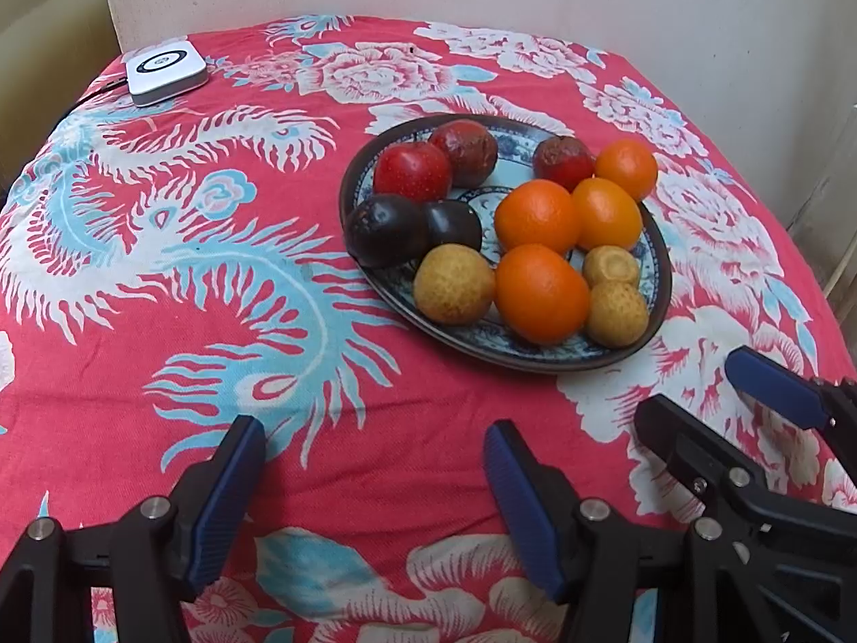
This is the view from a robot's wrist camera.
**Would the tan fruit at (606, 265) have to move leftward in the picture to reach its centre?**
yes

**Going by the picture, should the tan fruit at (606, 265) be shifted right or left to make it more off-centre?**
right

